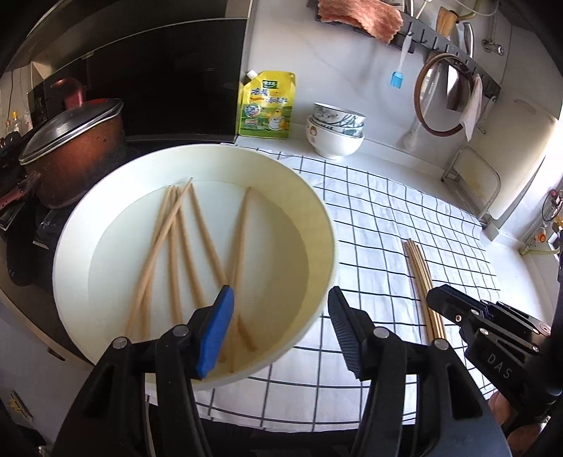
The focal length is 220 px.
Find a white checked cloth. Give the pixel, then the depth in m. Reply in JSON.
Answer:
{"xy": [379, 211], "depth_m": 0.367}

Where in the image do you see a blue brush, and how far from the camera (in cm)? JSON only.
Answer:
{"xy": [397, 78], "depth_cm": 33.8}

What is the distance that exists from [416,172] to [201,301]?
0.670m

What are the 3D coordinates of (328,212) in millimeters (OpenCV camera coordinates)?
(47, -23, 209)

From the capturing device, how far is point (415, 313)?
237mm

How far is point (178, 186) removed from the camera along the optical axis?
11.04 inches

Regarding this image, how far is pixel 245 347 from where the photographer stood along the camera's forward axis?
166mm

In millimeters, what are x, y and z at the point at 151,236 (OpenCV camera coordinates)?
(-155, 1, 225)

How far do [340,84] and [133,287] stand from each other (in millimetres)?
573

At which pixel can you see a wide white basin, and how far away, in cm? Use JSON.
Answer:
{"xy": [316, 224], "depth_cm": 22.8}

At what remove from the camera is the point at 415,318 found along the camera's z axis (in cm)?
23.2

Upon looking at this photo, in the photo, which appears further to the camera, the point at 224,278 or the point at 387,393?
the point at 224,278

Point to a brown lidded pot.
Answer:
[70, 154]

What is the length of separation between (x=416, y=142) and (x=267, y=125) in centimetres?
43.5

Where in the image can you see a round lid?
[443, 94]

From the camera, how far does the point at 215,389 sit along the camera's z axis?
15.1 cm

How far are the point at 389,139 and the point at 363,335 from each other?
2.005 ft

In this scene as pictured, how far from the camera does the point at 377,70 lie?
0.377m

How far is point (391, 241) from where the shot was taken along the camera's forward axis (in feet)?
1.038

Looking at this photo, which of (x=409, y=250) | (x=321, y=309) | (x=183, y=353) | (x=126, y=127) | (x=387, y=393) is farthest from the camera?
(x=126, y=127)

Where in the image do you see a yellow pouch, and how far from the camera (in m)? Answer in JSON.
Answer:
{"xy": [267, 105], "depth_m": 0.452}

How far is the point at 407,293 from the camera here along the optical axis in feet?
0.838

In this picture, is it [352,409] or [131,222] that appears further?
[131,222]
